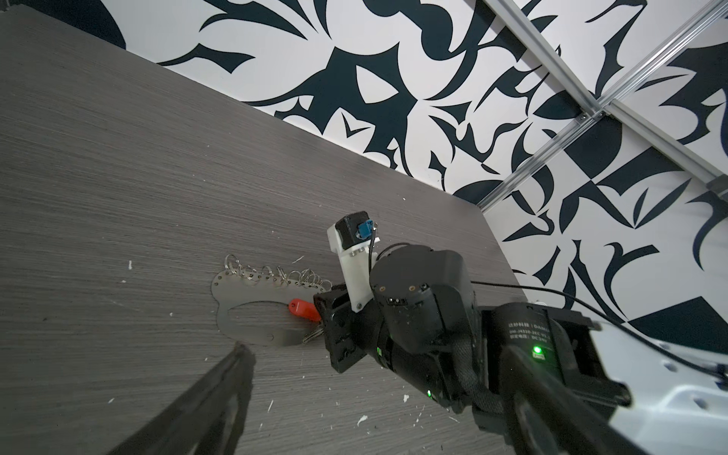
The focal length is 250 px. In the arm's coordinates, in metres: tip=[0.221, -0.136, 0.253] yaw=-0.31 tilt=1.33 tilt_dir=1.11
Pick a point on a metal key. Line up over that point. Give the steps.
Metal key: pixel (313, 335)
Spot straight below the gripper: (230, 452)
Gap right in the image ≈ 0.061 m
Gap up in the image ≈ 0.114 m
Image right, in the arm's axes = (cos(yaw), sin(yaw)) = (cos(-0.31), sin(-0.31)) = (0.952, -0.305)
Image up, in the arm's axes = (-sin(yaw), cos(yaw)) = (0.305, 0.952)
Move = gap right · image right + gap up · image up = 0.061 · (0.952, -0.305) + 0.114 · (0.305, 0.952) = (0.093, 0.090) m
New position = tip + move = (0.221, -0.136) + (0.093, 0.090) = (0.314, -0.046) m
Length of the move = √(0.093² + 0.090²) = 0.129 m
Already lined up (within 0.02 m)? 0.129 ≥ 0.02, so no
